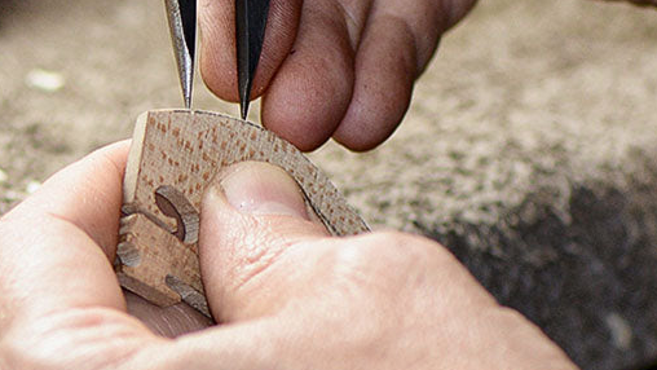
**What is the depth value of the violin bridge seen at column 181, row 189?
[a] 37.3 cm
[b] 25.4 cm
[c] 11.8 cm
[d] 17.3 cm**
a

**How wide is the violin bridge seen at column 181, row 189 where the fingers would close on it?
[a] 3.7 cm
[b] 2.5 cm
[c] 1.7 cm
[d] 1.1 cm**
a

